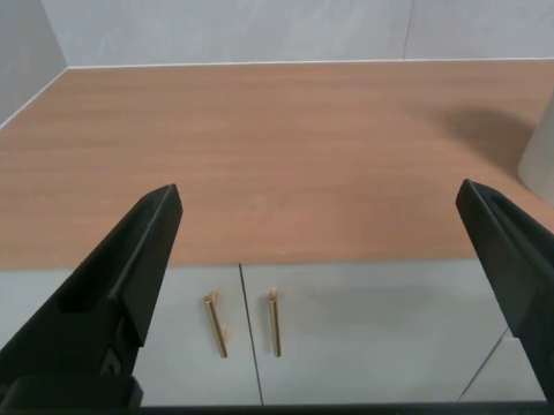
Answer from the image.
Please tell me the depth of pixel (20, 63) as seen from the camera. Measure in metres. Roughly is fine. 0.73
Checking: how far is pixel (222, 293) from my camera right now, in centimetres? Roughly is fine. 48
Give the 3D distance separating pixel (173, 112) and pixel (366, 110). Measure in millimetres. 354
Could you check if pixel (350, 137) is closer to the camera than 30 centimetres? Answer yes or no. No.
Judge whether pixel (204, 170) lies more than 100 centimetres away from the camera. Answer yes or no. No.
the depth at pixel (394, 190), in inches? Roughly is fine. 20
